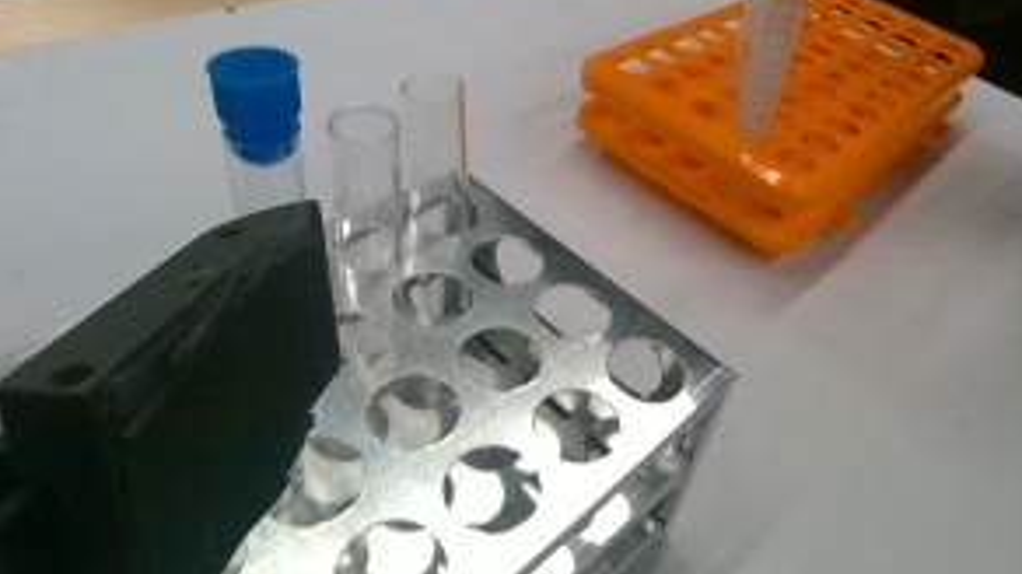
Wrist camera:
Q: Calculate the distance from the blue cap at (x=253, y=71) to the orange rack at (x=880, y=64). [millimeters]
A: About 345 mm.
Q: How much length does the blue cap at (x=253, y=71) have in millimeters?
A: About 22 mm.
